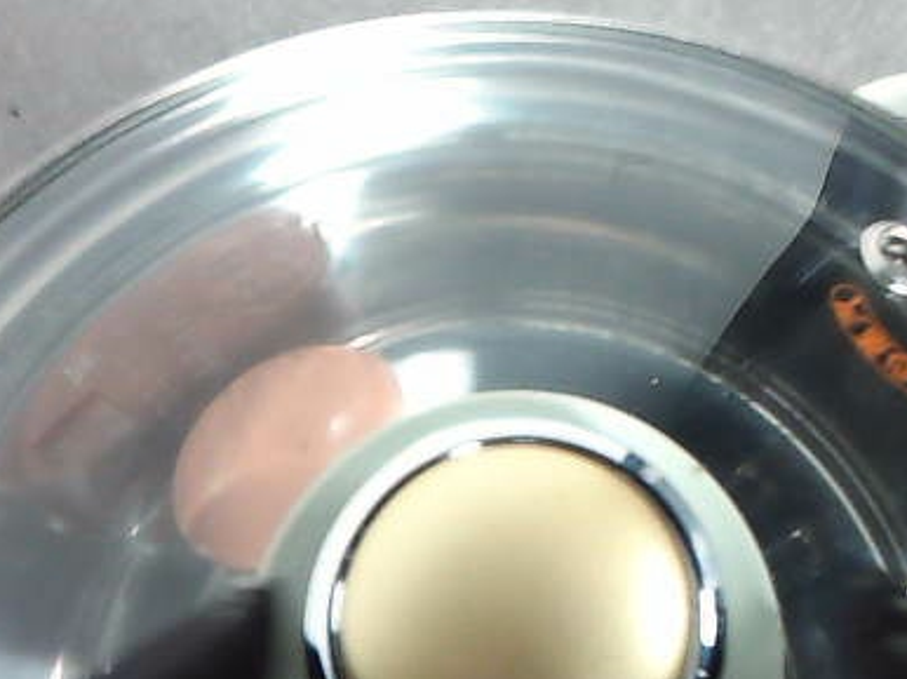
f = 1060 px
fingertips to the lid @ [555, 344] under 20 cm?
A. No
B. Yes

B.

